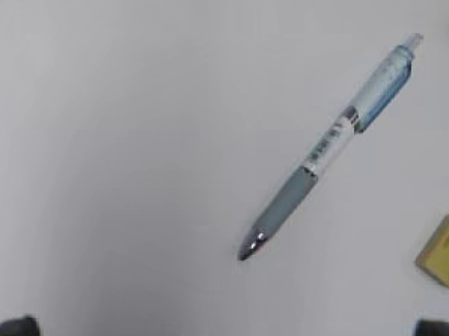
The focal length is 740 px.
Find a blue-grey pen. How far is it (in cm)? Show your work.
Position in the image: (390, 77)
Edge pixels: (238, 251), (421, 41)
Span in pixels = √((421 − 238)² + (251 − 41)²) = 279 px
Physical span ≈ 14.6 cm
Distance from the camera = focal length × physical span ÷ span in pixels = 740 × 14.6 ÷ 279 = 38.7 cm
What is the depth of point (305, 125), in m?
0.376
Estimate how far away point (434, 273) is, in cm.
37.9
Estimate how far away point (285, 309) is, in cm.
37.4
